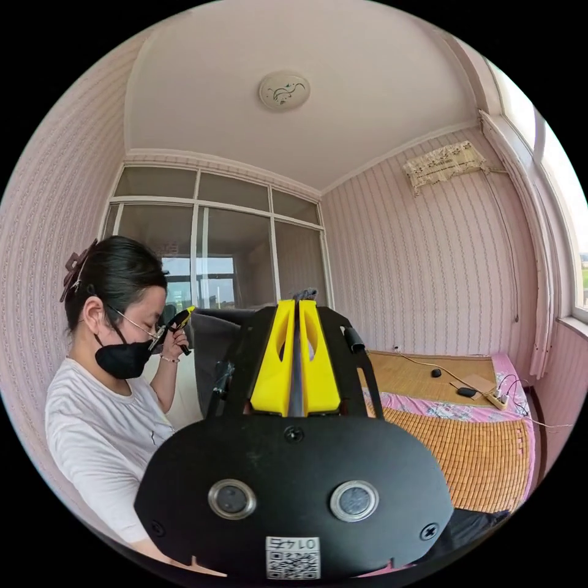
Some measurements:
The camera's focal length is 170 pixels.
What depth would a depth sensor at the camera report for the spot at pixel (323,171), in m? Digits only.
2.02
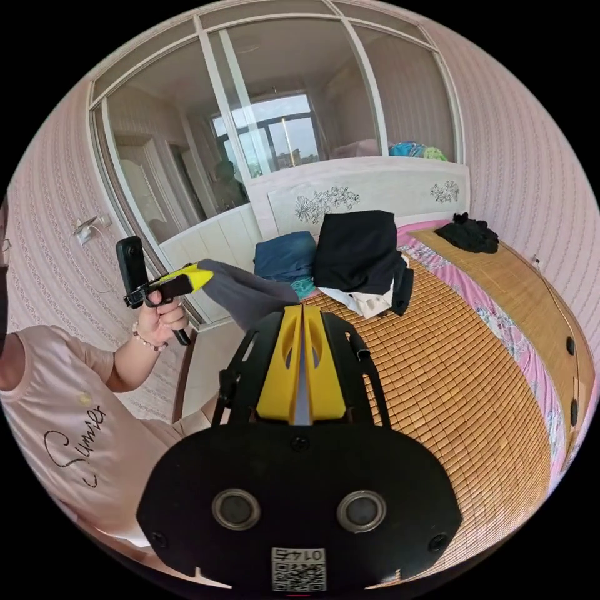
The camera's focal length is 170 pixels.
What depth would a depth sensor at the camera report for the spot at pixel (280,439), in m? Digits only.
0.05
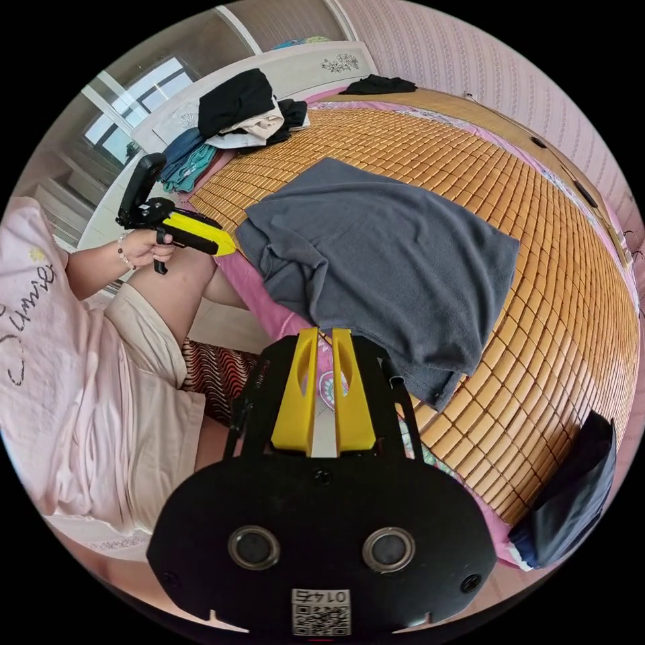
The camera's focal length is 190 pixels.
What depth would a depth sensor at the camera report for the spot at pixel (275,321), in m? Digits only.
0.28
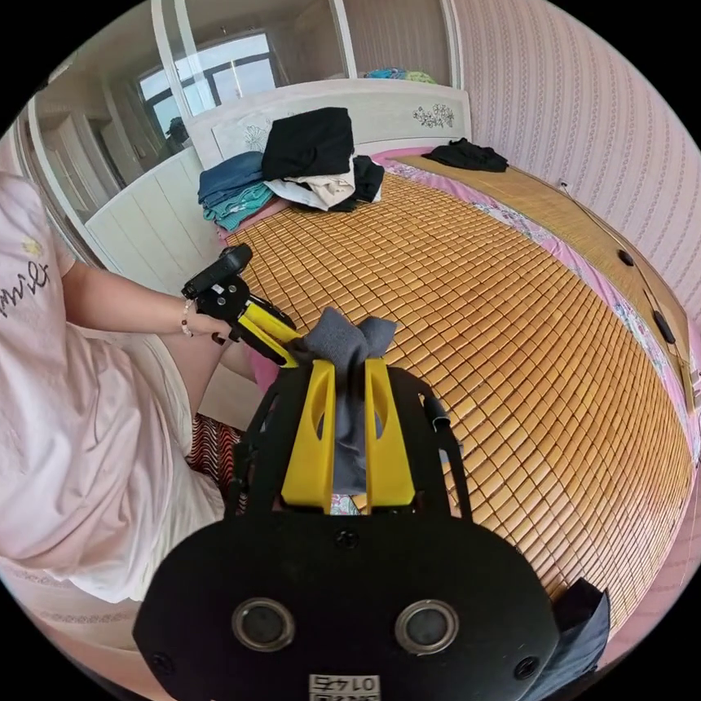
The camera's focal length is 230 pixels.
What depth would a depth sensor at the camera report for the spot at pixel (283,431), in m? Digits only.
0.08
